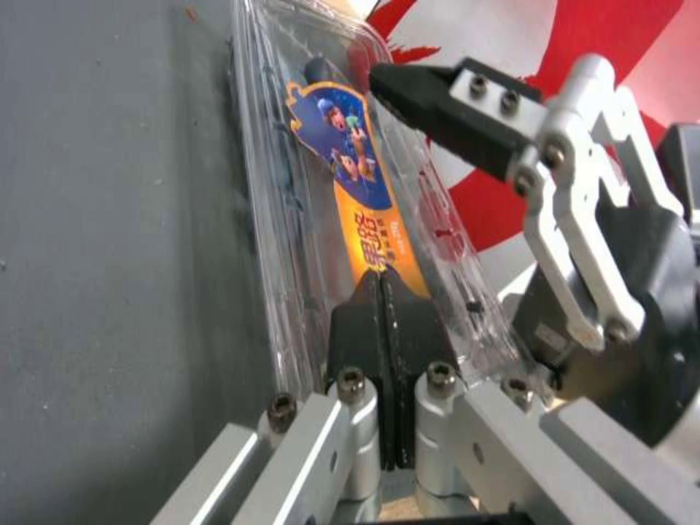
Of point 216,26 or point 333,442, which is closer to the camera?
point 333,442

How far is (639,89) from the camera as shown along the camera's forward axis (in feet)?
0.685

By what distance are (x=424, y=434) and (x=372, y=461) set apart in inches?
0.57

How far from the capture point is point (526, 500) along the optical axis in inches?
2.48

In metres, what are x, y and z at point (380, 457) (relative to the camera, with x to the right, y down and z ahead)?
(0.009, 0.039, 0.097)

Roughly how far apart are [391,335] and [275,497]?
0.052m

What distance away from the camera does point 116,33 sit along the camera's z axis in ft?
0.469

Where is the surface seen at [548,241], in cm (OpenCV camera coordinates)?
(5.6, -0.5, 9.9)

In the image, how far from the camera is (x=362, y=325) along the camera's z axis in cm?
10.8

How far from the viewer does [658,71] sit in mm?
204

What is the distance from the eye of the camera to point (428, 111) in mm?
115

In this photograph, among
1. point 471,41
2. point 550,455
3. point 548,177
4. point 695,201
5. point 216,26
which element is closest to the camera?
point 550,455

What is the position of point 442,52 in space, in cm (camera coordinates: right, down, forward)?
(8.1, -13.8, 30.2)

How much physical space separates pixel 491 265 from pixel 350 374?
198mm

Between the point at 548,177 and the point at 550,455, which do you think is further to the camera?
the point at 548,177

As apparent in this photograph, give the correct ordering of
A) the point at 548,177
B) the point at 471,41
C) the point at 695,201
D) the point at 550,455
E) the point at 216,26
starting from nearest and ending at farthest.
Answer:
the point at 550,455 < the point at 548,177 < the point at 695,201 < the point at 216,26 < the point at 471,41

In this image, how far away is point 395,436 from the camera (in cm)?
9.8

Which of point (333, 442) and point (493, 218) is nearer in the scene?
point (333, 442)

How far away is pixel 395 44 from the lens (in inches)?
13.67

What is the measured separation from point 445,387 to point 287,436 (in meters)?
0.039

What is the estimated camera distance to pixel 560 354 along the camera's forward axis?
0.143 metres

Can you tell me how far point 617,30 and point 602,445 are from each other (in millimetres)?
234

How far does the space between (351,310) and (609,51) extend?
22.3 centimetres
